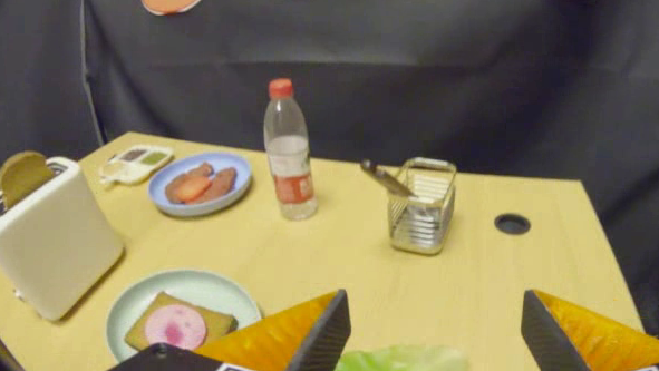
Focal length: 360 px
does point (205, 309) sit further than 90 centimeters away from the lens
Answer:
No
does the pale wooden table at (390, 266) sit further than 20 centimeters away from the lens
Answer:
Yes
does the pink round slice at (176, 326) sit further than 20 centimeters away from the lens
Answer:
Yes
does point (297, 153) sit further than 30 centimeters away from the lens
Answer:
Yes
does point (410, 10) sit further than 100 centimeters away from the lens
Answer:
No
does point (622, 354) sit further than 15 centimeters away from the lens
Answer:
No
